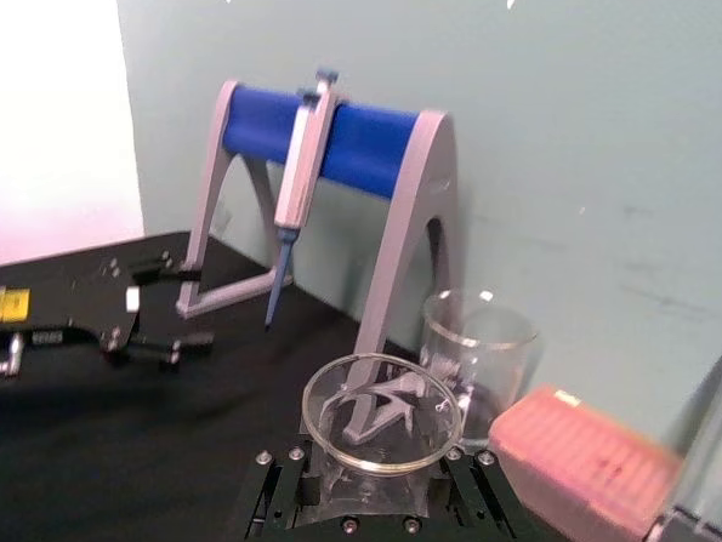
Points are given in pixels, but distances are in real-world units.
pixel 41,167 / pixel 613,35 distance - 97.3 cm
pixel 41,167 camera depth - 89.8 cm
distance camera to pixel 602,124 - 35.4 cm
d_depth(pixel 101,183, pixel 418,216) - 61.8 cm
